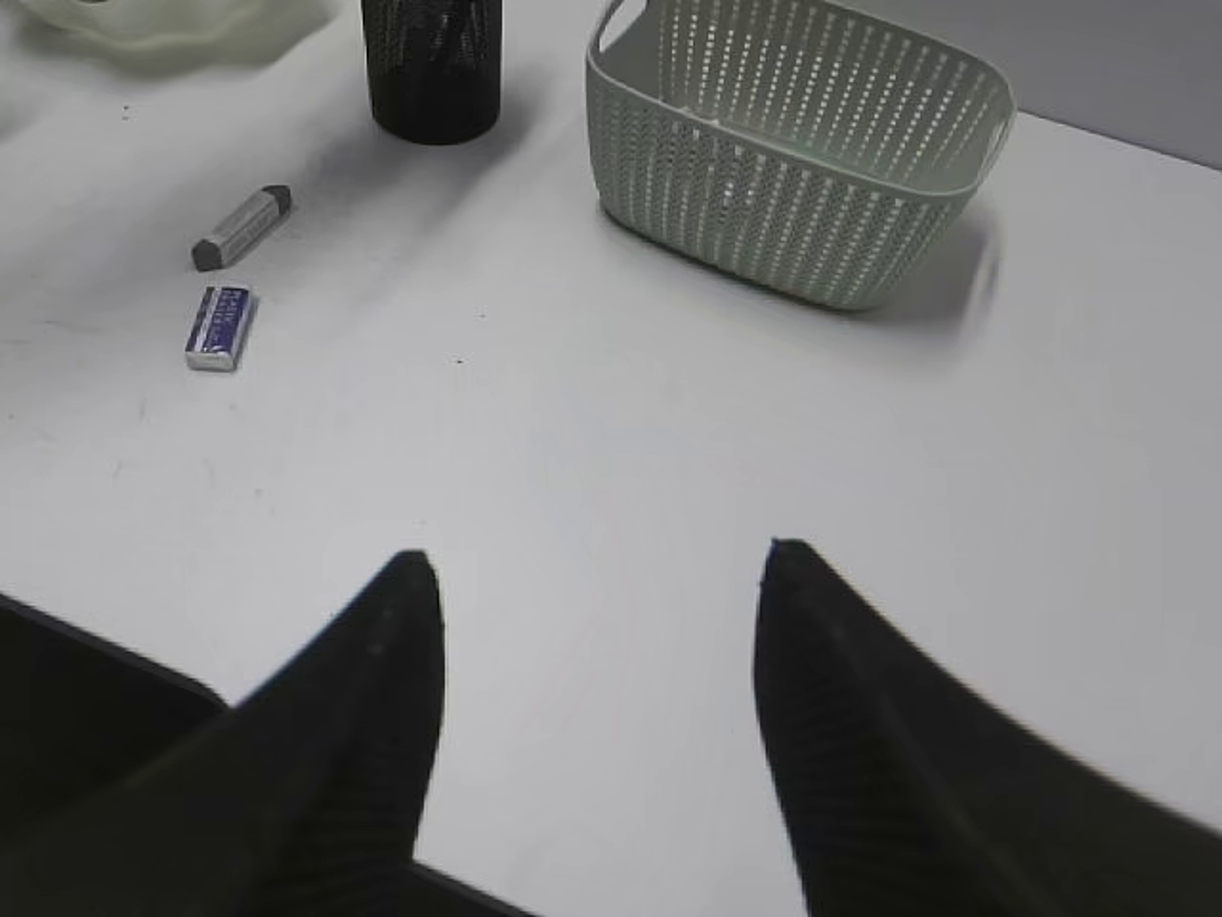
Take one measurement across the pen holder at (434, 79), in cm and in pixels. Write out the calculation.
Actual size ≈ 7.6 cm
Opposite edges: (367, 72), (501, 72)
Size in pixels = 501 − 367 = 134 px
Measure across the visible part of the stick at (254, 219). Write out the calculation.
Actual size ≈ 6.6 cm
Opposite edges: (197, 270), (290, 187)
Size in pixels = √((290 − 197)² + (270 − 187)²) = 125 px
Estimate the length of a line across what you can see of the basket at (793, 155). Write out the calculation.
Actual size ≈ 19.0 cm
Opposite edges: (587, 68), (965, 206)
Size in pixels = √((965 − 587)² + (206 − 68)²) = 402 px
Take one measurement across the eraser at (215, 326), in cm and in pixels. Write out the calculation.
Actual size ≈ 2.3 cm
Opposite edges: (195, 321), (246, 336)
Size in pixels = √((246 − 195)² + (336 − 321)²) = 53 px
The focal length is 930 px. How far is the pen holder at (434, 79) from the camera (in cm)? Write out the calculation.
Distance = focal length × actual size / size in pixels = 930 × 7.6 / 134 = 52.7 cm
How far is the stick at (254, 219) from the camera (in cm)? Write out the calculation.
Distance = focal length × actual size / size in pixels = 930 × 6.6 / 125 = 49.1 cm
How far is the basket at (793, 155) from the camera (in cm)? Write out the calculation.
Distance = focal length × actual size / size in pixels = 930 × 19.0 / 402 = 44.0 cm
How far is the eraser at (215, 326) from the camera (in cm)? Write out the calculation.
Distance = focal length × actual size / size in pixels = 930 × 2.3 / 53 = 40.4 cm
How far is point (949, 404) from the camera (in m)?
0.466
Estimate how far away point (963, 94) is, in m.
0.511
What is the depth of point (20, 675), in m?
0.334
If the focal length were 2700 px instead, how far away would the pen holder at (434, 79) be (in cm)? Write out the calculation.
Distance = focal length × actual size / size in pixels = 2700 × 7.6 / 134 = 153.1 cm
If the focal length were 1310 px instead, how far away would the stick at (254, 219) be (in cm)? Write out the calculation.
Distance = focal length × actual size / size in pixels = 1310 × 6.6 / 125 = 69.2 cm
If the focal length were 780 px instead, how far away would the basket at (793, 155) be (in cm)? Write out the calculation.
Distance = focal length × actual size / size in pixels = 780 × 19.0 / 402 = 36.9 cm
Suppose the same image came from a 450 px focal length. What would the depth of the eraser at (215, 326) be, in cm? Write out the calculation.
Distance = focal length × actual size / size in pixels = 450 × 2.3 / 53 = 19.5 cm
